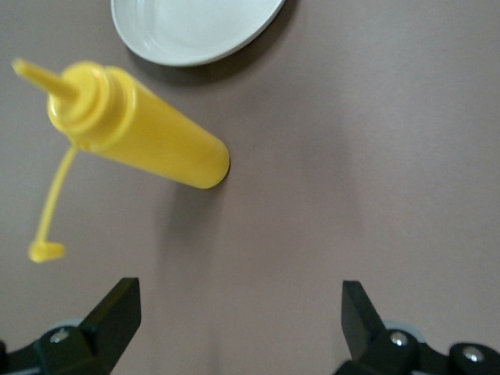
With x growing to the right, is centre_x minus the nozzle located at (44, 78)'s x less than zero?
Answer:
no
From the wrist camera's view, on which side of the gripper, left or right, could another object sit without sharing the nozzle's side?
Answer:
right
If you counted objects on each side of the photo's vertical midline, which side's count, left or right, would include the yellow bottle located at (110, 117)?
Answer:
left
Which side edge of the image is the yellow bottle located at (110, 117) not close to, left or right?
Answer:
right
